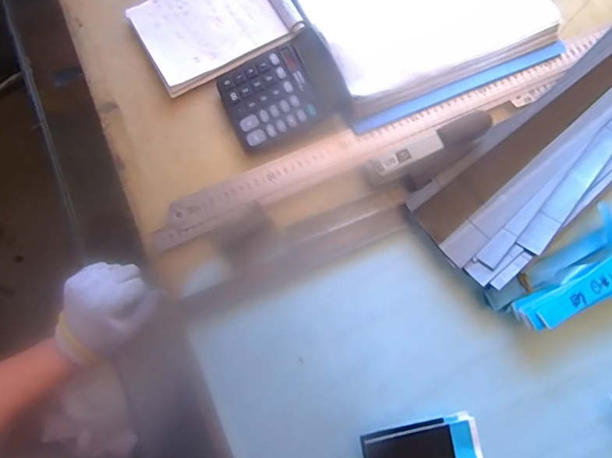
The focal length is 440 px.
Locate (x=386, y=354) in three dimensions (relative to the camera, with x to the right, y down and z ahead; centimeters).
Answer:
(9.2, 14.5, 53.2)

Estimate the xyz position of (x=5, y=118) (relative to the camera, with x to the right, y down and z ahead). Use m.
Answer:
(-0.989, -0.362, 1.353)

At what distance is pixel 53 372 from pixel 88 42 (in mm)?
427

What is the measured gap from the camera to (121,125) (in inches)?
21.94

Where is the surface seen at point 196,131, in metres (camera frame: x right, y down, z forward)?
(-0.144, -0.129, 0.562)

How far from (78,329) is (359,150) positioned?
0.386 m

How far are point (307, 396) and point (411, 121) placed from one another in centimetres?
35.8

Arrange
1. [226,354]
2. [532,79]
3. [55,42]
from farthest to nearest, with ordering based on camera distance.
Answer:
[55,42], [532,79], [226,354]

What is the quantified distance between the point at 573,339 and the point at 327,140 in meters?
0.372

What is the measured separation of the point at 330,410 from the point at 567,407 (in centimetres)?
26.2

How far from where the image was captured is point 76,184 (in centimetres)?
134.9

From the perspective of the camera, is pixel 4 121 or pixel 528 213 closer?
pixel 528 213

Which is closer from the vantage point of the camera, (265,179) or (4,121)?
(265,179)

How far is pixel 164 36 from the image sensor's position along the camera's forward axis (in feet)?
1.853

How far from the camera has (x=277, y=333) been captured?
52.4 centimetres

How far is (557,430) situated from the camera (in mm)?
521

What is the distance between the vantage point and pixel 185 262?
534mm

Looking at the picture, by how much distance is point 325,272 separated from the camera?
537 mm

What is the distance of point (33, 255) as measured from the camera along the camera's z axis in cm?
134.6

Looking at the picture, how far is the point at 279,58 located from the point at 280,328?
1.112ft

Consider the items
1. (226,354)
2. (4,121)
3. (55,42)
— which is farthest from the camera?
(4,121)

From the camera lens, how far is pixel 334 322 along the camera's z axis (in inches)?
21.08
